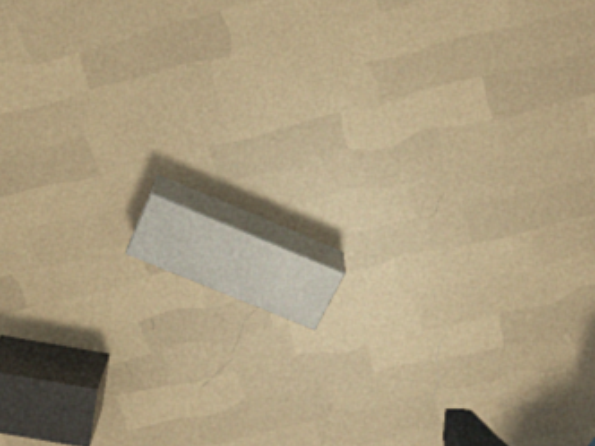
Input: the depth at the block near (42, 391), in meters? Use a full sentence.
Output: The camera is separated from the block near (42, 391) by 0.308 m.
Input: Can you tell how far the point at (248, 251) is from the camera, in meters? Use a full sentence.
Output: From the viewpoint of this photo, the point at (248, 251) is 0.293 m away.
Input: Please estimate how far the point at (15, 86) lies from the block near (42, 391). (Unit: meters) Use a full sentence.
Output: A straight line from the point at (15, 86) to the block near (42, 391) would be 0.104 m long.
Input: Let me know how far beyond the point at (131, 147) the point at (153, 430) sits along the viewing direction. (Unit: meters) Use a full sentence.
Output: The depth gap between the point at (131, 147) and the farther point at (153, 430) is 0.045 m.
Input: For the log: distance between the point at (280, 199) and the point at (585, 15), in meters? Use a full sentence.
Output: The estimated distance from the point at (585, 15) to the point at (280, 199) is 0.113 m.
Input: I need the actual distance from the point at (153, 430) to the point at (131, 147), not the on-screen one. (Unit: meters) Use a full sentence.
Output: distance from the point at (153, 430) to the point at (131, 147) is roughly 0.112 m
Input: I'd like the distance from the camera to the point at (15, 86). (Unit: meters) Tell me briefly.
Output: The point at (15, 86) sits 0.287 m from the camera.
